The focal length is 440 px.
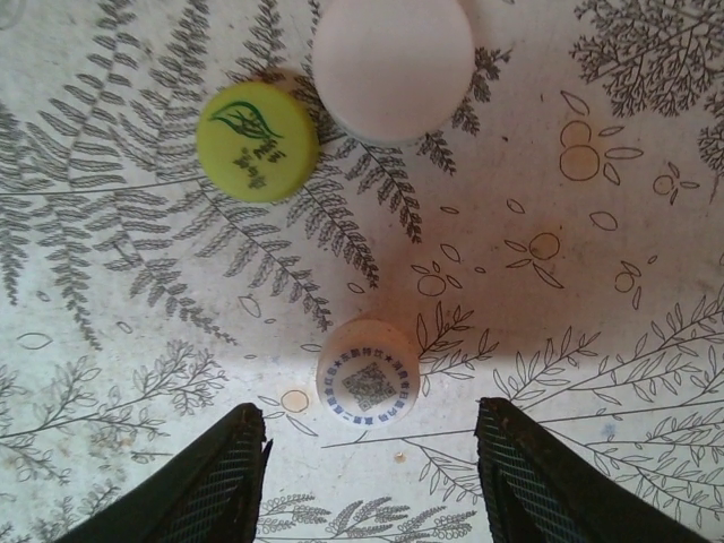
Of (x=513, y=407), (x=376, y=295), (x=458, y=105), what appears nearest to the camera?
(x=513, y=407)

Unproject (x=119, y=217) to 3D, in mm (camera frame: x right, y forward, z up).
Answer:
(-70, 125, 17)

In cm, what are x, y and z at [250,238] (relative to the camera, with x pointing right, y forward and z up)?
(-3.2, 12.6, 1.1)

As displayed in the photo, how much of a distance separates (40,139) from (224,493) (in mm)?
111

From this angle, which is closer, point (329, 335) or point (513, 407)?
point (513, 407)

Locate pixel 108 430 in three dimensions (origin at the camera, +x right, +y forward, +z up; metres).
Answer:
(-0.083, 0.141, -0.050)

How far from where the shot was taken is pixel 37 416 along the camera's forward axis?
0.141 m

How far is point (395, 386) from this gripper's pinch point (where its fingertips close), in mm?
28

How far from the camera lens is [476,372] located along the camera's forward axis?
135 mm

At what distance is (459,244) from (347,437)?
0.070m

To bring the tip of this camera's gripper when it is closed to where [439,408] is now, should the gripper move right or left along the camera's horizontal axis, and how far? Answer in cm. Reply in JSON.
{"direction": "right", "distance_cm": 2.2}

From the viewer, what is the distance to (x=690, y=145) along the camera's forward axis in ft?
0.387

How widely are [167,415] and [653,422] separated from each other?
0.154 metres

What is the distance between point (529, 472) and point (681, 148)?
10.2 cm

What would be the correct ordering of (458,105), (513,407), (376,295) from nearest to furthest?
(513,407) < (458,105) < (376,295)

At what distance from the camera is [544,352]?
0.435 ft

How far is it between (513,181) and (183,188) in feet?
0.300

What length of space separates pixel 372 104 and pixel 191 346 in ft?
0.288

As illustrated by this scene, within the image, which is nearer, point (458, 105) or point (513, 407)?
point (513, 407)

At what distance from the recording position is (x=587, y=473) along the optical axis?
0.061 metres

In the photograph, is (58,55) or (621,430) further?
(621,430)

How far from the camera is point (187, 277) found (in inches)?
5.08

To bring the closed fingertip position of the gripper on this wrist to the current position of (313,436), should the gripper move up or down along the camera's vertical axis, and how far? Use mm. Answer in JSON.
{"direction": "down", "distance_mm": 19}

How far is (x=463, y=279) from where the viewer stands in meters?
0.128

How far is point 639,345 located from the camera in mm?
132

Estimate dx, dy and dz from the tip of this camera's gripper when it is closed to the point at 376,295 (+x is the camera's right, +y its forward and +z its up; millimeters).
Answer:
(2, 33, 26)

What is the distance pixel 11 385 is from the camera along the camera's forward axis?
0.138m
